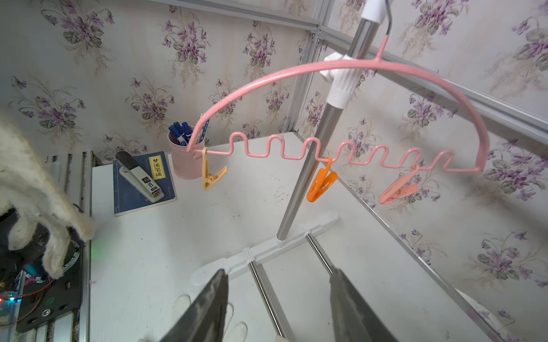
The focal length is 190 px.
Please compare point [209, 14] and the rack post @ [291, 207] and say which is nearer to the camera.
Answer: rack post @ [291, 207]
